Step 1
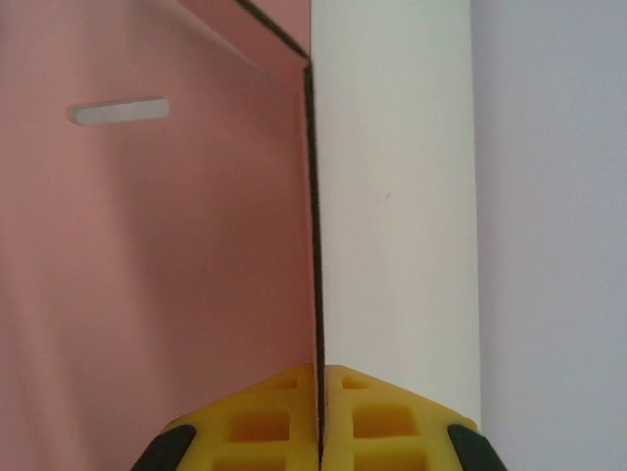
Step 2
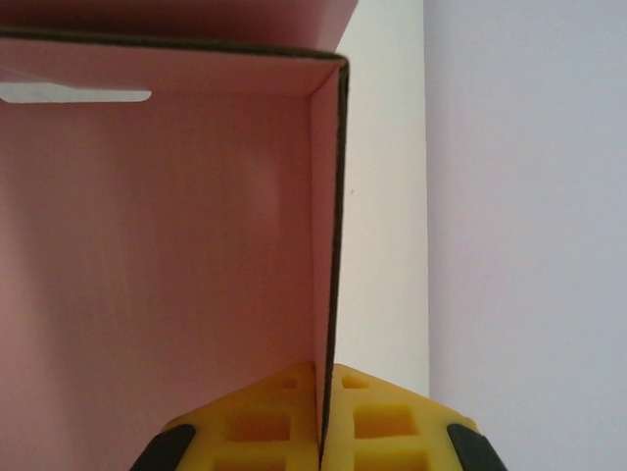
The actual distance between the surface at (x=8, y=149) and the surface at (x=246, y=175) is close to 5 centimetres.
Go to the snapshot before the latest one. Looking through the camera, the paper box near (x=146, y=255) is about 16 centimetres away.
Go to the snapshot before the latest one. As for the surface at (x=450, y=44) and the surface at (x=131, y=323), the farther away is the surface at (x=450, y=44).
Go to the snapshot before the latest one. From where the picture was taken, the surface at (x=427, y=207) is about 32 centimetres away.
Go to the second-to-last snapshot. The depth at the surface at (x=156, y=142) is 16 centimetres.
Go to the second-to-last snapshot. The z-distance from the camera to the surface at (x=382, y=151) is 26 centimetres.
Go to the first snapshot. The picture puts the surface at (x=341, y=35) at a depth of 22 centimetres.
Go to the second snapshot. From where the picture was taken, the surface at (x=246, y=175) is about 9 centimetres away.
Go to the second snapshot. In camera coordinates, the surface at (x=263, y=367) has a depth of 11 centimetres.
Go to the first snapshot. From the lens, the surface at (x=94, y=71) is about 14 centimetres away.
